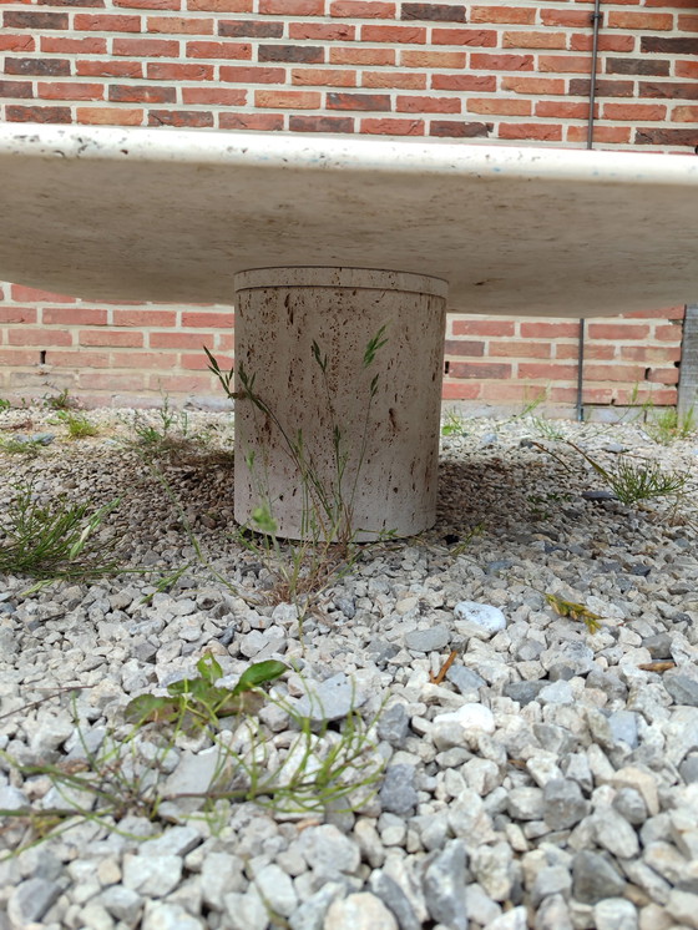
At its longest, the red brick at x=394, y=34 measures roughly 21 cm.
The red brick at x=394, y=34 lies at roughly 371 cm from the camera.
